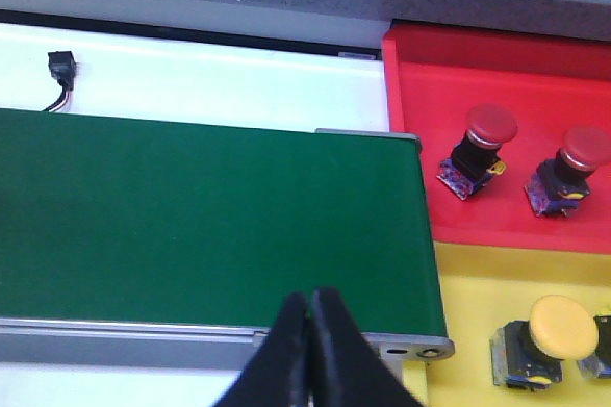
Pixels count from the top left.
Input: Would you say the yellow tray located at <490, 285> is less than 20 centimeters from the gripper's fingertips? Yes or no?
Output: no
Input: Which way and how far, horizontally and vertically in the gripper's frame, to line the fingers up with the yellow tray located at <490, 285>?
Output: right: 13 centimeters, down: 13 centimeters
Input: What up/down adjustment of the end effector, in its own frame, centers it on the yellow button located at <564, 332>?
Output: down: 10 centimeters
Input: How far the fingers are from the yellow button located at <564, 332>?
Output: roughly 22 centimeters
